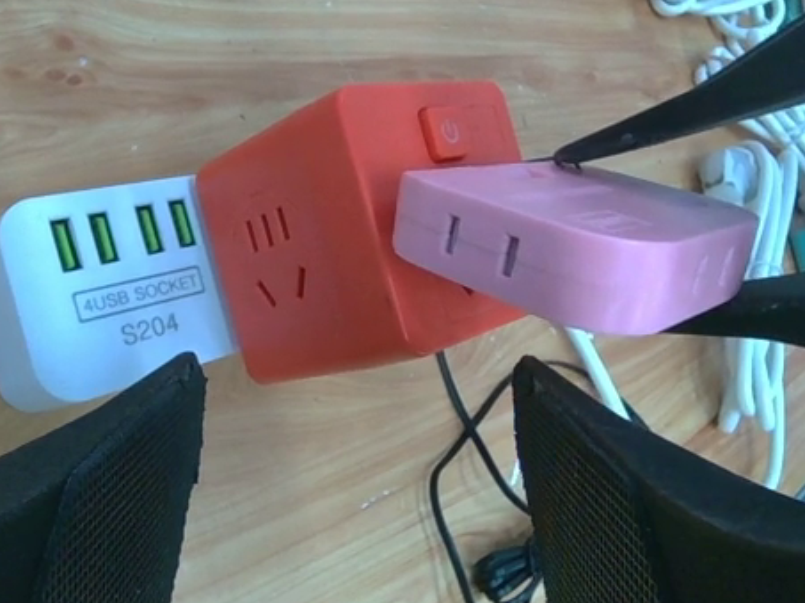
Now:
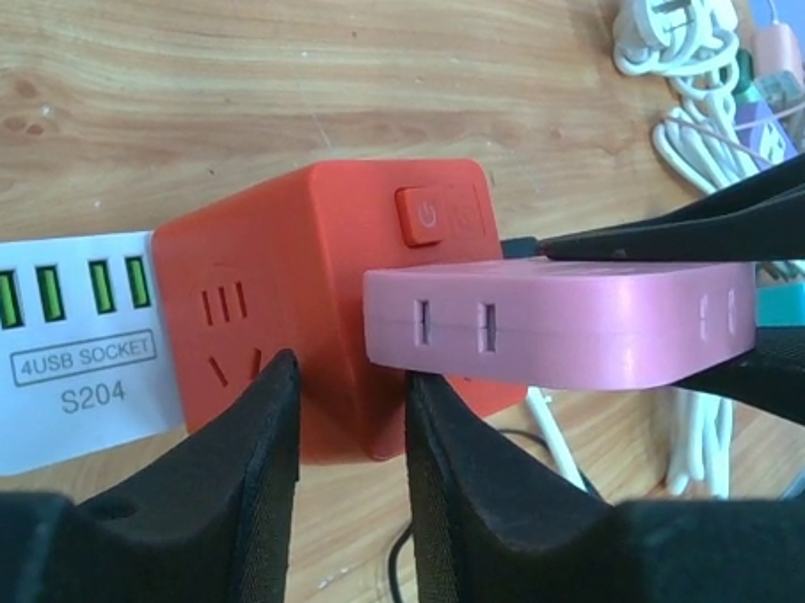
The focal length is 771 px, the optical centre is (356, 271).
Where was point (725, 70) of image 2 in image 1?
[770, 6]
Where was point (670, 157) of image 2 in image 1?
hidden
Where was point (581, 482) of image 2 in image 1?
[631, 417]
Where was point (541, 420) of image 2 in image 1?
[584, 354]
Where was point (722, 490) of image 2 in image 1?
[775, 428]
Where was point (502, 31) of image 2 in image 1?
out of view
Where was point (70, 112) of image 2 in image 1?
[105, 64]
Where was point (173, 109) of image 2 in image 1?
[202, 59]
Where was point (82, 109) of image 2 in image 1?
[117, 60]
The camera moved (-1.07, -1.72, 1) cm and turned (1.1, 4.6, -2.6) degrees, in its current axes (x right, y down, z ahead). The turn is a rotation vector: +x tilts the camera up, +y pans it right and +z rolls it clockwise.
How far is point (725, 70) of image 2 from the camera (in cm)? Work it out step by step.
In image 1: (770, 6)
Lens distortion: small
Without the rotation = (770, 6) rotated by (-1.1, -4.6, 2.6) degrees = (702, 49)
Shift in x = 702 − 725 = -23 px
Pixels from centre = 702 − 356 = 346 px
Depth = (focal length × move right − pixels from centre × move ahead) ÷ shift = (771 × (-1.07) − 346 × 1) ÷ (-23) = (-824.97 − 346) ÷ (-23) = -1170.97 ÷ (-23) = 50.9 cm
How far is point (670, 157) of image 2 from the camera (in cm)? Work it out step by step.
In image 1: hidden, so can't triangulate
Depth ≈ 47.9 cm
